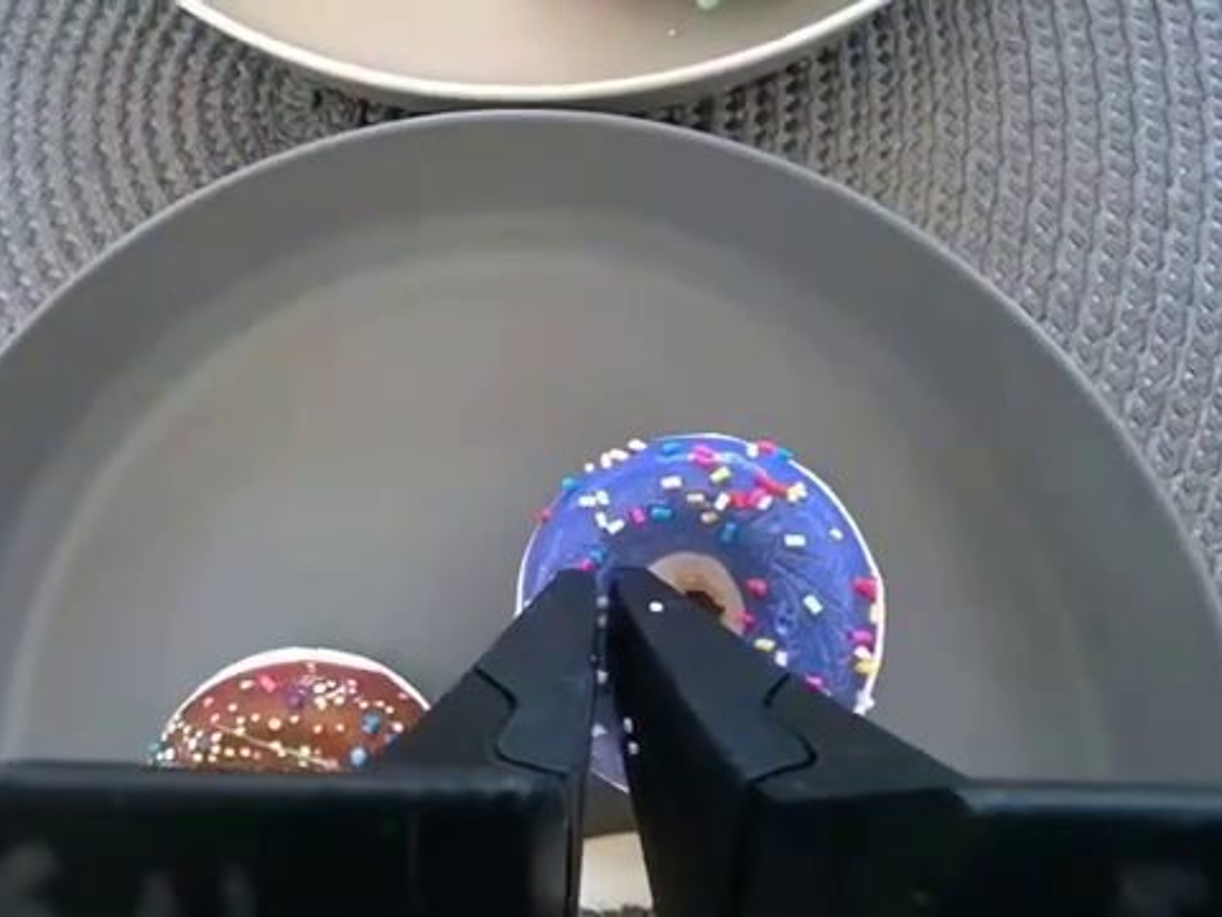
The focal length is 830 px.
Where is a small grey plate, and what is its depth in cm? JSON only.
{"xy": [70, 510], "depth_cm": 13.5}
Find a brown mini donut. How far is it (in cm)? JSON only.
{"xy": [286, 714], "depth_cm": 11.5}
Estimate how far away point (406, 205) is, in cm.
13.2
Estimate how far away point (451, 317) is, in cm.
13.8
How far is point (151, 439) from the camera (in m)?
0.137
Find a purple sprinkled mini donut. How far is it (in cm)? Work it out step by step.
Position in the image: (757, 551)
Endpoints: (557, 499), (881, 596)
Apparent span = sqrt((881 - 557)**2 + (596 - 499)**2) = 338 px
True span ~ 4.4 cm
Distance = focal length * true span / apparent span = 830 * 4.4 / 338 = 10.8 cm
